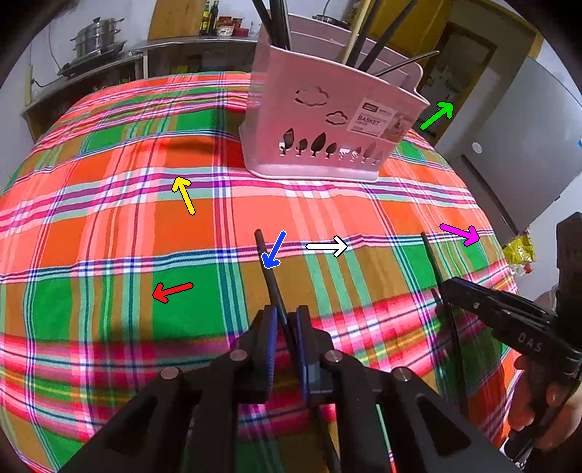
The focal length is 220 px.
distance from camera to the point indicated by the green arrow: 237 cm.
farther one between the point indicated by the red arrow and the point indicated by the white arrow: The point indicated by the white arrow.
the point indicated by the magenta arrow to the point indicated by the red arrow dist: 36 cm.
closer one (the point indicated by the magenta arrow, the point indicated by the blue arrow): The point indicated by the blue arrow.
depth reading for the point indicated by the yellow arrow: 15 cm.
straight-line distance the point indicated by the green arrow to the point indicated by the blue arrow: 434 cm.
